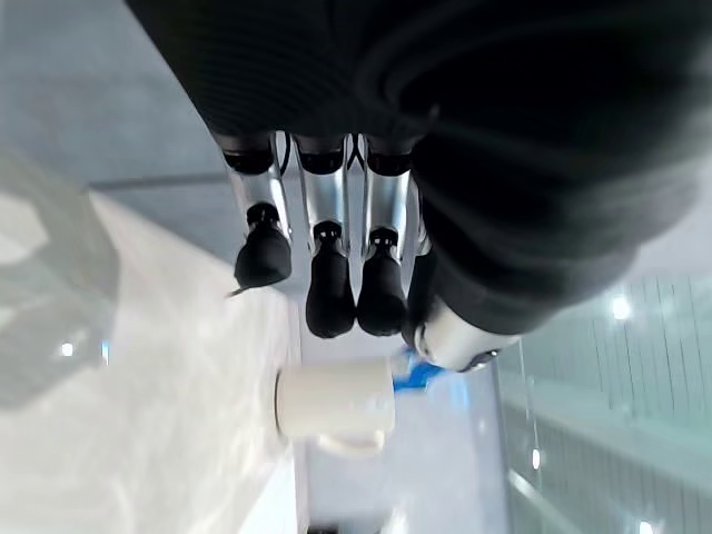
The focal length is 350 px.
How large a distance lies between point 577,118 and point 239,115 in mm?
70

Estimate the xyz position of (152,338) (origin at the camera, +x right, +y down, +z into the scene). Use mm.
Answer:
(-95, 23, 158)

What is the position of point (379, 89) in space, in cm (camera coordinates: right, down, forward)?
(0.3, -3.6, 6.4)

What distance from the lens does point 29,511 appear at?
3.53 inches

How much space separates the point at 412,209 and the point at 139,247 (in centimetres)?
11.9

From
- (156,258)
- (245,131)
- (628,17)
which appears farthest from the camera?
(156,258)

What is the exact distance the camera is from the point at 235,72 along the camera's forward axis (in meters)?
0.07

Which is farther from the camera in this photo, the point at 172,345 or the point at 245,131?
the point at 172,345

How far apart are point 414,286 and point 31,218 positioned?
11.4 centimetres

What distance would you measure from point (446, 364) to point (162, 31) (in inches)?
4.34

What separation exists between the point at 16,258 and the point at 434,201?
4.33 inches

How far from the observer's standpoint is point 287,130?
0.09m

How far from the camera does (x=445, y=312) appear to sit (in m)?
0.10

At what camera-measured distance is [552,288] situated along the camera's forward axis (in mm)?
70

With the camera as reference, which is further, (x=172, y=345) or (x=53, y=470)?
(x=172, y=345)

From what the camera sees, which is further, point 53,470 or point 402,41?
point 53,470

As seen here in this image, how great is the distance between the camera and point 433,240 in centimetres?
7.9

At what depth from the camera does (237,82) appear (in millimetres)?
73

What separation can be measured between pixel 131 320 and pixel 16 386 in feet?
0.18

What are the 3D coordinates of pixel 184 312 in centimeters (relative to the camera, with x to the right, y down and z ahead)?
(-9.8, 1.3, 19.0)

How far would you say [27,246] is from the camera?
96 mm

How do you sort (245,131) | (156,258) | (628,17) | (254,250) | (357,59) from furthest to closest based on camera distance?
(156,258)
(254,250)
(245,131)
(357,59)
(628,17)

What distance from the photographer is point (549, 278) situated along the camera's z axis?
0.07 meters
